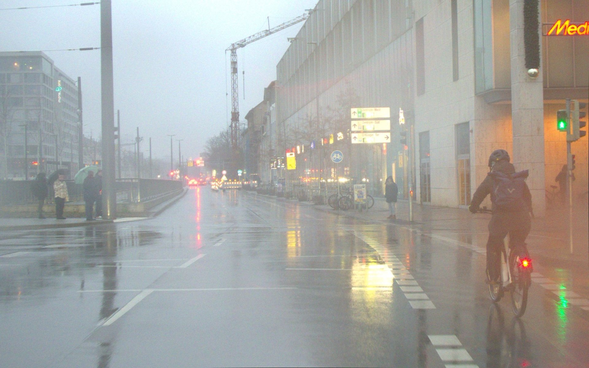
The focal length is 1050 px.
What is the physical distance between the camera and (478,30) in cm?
4217

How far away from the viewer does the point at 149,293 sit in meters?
12.5

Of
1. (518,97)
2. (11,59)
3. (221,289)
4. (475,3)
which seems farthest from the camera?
(475,3)

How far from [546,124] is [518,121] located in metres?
5.91

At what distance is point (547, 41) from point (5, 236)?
61.3 feet

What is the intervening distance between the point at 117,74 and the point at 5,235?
329 inches

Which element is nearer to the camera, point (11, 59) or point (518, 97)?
point (11, 59)

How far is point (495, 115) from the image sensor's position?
41.5 m

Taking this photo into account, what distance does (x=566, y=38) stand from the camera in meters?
39.1

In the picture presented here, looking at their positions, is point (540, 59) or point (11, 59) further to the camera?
point (540, 59)

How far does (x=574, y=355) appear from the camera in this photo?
8730 millimetres

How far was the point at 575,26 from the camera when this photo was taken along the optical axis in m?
35.8

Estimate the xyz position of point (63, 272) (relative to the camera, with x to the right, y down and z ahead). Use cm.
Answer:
(-654, 260, 2996)

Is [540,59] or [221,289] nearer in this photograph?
[221,289]

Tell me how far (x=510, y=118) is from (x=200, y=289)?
30.4 meters

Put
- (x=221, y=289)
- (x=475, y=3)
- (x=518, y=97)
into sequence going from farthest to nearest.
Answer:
1. (x=475, y=3)
2. (x=518, y=97)
3. (x=221, y=289)

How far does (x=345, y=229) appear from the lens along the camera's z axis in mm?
47426

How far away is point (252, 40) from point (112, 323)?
123ft

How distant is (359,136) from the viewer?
4714 centimetres

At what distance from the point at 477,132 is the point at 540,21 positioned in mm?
11864

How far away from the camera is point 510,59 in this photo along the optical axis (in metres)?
39.1

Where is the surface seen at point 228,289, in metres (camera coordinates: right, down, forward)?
(-0.80, 1.36, 13.14)

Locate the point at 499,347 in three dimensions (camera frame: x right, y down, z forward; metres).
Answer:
(2.02, 1.63, 10.28)
